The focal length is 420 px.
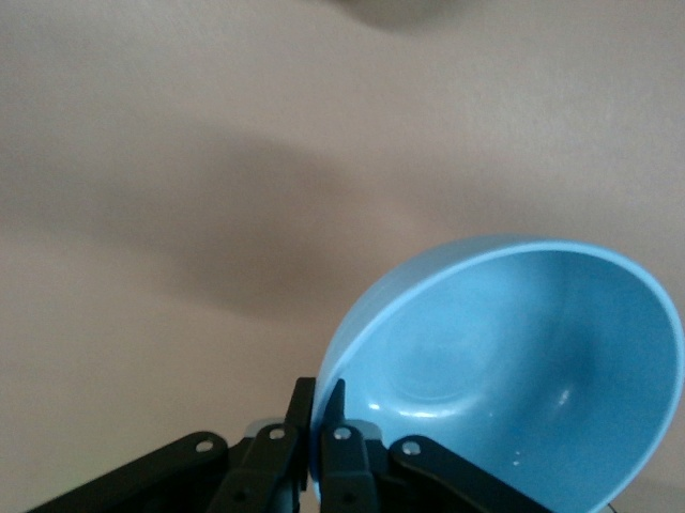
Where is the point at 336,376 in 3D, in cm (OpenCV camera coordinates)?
(-0.3, 3.5, 12.7)

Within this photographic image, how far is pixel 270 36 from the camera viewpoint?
0.267 meters

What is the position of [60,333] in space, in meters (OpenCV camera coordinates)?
(-0.236, 0.060, 0.340)

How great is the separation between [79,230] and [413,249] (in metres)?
0.254

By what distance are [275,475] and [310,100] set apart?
0.811 ft

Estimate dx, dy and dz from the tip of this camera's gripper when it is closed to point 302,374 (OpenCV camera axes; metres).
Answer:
(-0.028, 0.039, 0.205)

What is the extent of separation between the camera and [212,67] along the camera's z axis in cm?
27.1

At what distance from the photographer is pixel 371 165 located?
302mm

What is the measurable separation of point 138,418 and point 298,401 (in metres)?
0.310

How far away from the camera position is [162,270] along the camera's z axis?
1.062 ft

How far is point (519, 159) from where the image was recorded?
30.7cm

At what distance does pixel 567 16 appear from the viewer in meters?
0.272

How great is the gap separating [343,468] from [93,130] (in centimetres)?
28.7

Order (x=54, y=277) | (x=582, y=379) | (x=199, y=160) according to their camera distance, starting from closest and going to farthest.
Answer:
(x=582, y=379) → (x=199, y=160) → (x=54, y=277)

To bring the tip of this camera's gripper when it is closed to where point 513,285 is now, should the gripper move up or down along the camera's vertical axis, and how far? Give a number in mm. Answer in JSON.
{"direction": "up", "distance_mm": 52}

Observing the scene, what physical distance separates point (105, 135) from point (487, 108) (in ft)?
0.873

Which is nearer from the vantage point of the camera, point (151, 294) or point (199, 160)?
point (199, 160)

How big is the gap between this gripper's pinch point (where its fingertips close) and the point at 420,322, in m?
0.058

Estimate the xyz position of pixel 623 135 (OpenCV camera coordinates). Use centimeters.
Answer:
(20.6, -9.4, 30.5)

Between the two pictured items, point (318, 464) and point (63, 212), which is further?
point (63, 212)

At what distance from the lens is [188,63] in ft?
0.883

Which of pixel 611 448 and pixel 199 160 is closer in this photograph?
pixel 611 448

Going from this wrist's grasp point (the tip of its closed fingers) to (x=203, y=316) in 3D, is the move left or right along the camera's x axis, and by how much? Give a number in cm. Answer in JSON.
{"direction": "left", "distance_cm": 10.7}

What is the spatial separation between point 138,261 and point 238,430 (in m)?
0.184

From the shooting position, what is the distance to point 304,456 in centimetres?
12.9

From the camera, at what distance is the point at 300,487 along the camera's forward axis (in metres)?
0.129

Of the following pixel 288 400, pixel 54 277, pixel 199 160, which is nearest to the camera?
pixel 199 160
